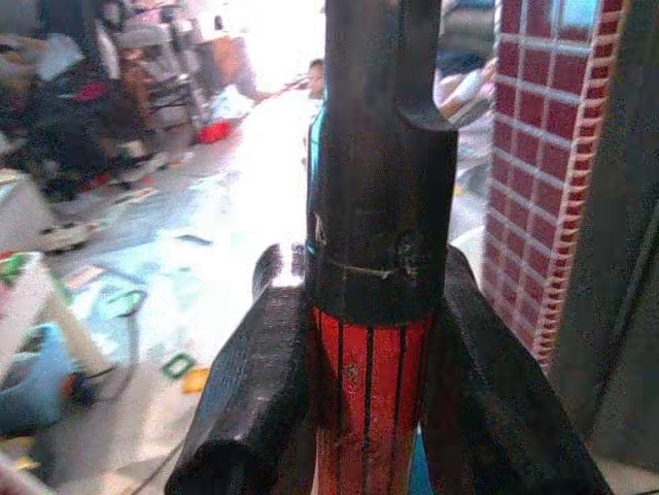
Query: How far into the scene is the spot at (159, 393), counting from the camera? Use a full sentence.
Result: The spot at (159, 393) is at a depth of 107.5 centimeters.
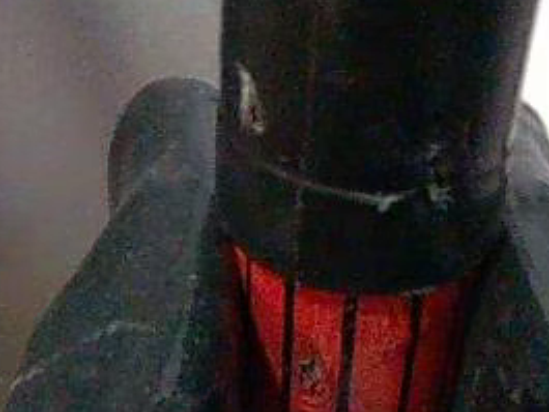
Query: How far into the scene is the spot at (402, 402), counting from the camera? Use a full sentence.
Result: The spot at (402, 402) is at a depth of 7.4 centimeters.
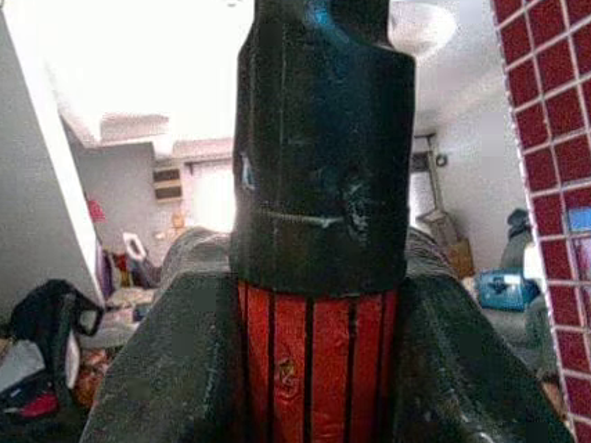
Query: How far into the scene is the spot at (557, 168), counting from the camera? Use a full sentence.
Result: The spot at (557, 168) is at a depth of 58.0 centimeters.
